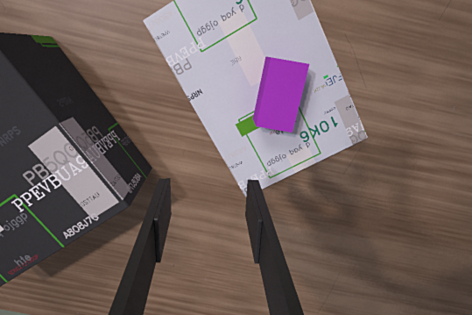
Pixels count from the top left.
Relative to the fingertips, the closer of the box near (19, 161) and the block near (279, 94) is the block.
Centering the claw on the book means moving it 1.8 cm to the right and 3.7 cm up.
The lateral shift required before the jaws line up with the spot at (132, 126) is 7.4 cm to the left.
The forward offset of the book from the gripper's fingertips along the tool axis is 15.0 cm.
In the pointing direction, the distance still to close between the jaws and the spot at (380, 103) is 15.4 cm.
